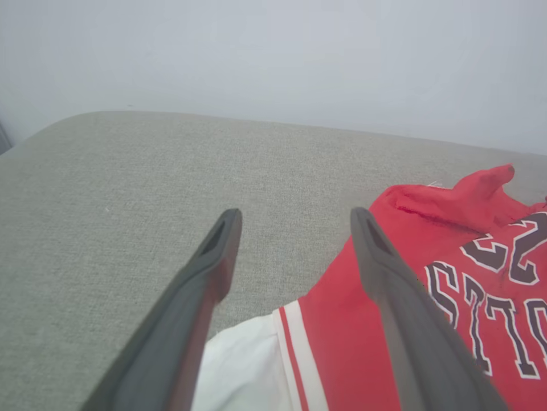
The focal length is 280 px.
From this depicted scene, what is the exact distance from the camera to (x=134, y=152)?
1.176 ft

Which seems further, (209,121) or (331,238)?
(209,121)

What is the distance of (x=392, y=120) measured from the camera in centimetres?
61.5

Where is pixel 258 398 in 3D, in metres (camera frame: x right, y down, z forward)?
(-0.009, 0.112, 0.166)

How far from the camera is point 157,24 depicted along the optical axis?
0.54 m

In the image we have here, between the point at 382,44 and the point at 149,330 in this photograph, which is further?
the point at 382,44

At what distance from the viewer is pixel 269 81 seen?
1.923 feet

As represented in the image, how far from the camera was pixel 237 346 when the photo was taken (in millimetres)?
189

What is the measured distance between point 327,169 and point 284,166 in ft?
0.17

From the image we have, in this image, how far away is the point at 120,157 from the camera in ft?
1.14

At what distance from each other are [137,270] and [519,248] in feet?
1.05

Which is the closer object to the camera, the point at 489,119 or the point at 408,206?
the point at 408,206

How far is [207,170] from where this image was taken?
0.33 metres

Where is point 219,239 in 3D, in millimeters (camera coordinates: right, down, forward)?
(-17, 11, 90)

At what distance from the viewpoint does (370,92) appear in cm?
57.9

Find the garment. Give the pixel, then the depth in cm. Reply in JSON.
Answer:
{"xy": [501, 297], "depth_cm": 20.8}

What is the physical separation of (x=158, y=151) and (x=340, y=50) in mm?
403

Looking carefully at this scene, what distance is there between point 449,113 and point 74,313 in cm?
71.9
